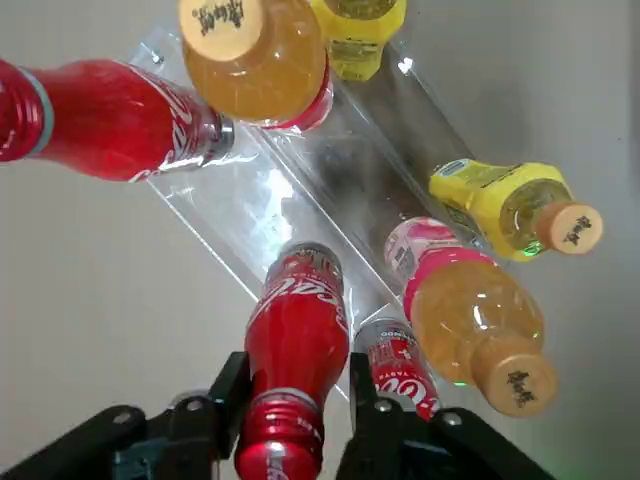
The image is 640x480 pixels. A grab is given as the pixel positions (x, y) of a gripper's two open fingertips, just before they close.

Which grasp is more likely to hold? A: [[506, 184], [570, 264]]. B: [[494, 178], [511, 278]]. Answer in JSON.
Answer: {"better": "A", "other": "slips"}

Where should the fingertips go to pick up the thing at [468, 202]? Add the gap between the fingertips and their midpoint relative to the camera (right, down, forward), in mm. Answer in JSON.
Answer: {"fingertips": [[520, 266], [578, 181]], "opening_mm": 62, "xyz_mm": [143, -13, 243]}

